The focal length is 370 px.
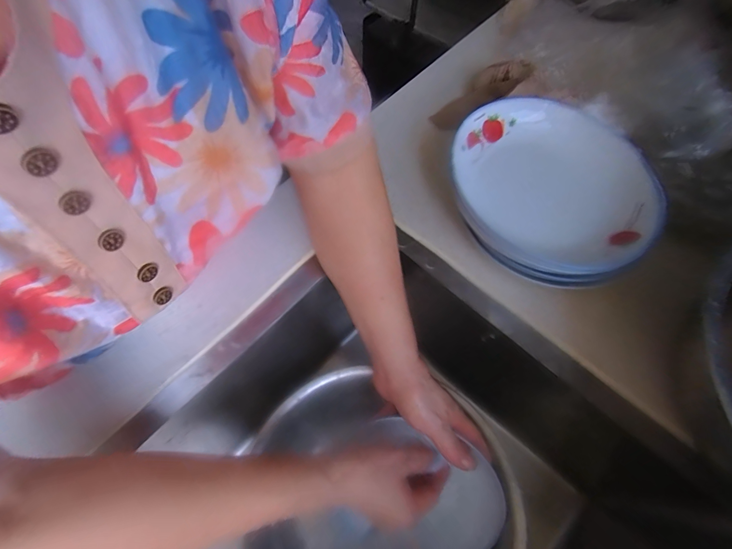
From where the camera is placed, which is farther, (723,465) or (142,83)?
(723,465)

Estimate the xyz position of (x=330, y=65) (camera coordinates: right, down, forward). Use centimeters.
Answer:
(-2.2, -13.1, 23.3)

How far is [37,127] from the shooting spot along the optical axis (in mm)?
135

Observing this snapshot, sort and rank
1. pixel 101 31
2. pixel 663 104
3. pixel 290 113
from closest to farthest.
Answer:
pixel 101 31
pixel 290 113
pixel 663 104

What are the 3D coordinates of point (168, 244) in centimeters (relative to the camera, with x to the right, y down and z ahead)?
(-11.5, -1.7, 21.6)

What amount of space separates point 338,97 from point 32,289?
7.87 inches

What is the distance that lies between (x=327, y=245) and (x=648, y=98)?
1.116ft

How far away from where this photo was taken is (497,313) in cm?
33.1

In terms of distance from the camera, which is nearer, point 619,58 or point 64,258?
point 64,258

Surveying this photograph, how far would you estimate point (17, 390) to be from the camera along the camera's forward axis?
0.269 meters

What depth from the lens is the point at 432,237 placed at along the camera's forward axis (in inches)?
14.37

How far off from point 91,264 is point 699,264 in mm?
451

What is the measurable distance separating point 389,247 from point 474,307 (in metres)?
0.096

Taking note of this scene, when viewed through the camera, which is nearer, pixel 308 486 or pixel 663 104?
pixel 308 486

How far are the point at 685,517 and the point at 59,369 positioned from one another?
20.41 inches

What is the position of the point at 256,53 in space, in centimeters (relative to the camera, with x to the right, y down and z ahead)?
(-5.5, -11.1, 18.6)

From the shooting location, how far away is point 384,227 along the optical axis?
0.309 m

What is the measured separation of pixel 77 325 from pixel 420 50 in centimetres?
69.7

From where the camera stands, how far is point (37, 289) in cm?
16.4

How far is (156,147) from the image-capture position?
7.23 inches

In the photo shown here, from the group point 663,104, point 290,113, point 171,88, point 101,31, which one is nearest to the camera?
point 101,31

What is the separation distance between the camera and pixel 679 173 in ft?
1.174

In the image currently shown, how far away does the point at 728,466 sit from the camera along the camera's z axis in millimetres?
245
